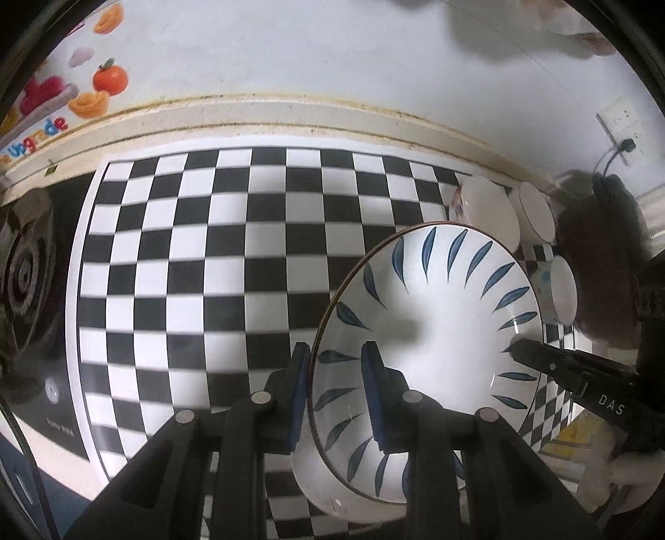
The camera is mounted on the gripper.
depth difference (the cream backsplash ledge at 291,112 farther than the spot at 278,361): 43 millimeters
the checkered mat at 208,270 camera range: 244 millimeters
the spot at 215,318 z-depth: 236 millimeters
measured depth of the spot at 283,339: 247 millimeters
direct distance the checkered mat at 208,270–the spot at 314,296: 116 millimeters
